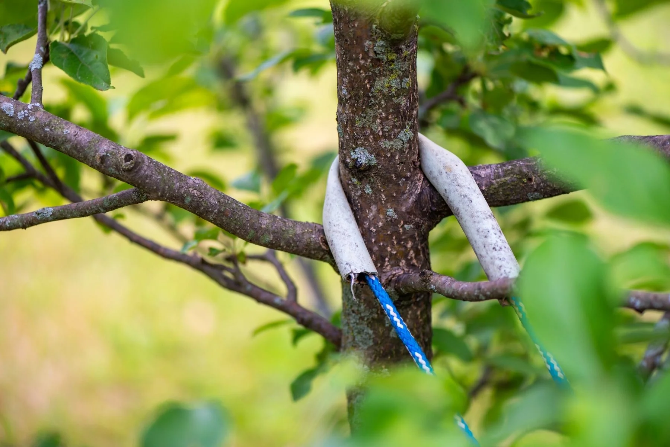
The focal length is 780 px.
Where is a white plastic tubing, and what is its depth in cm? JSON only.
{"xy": [452, 193], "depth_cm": 64.3}
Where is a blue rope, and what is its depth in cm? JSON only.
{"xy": [542, 350], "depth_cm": 54.7}
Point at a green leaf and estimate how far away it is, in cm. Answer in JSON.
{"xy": [569, 305], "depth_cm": 41.4}
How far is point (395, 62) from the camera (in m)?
0.630
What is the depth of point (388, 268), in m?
0.690
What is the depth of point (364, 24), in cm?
61.3
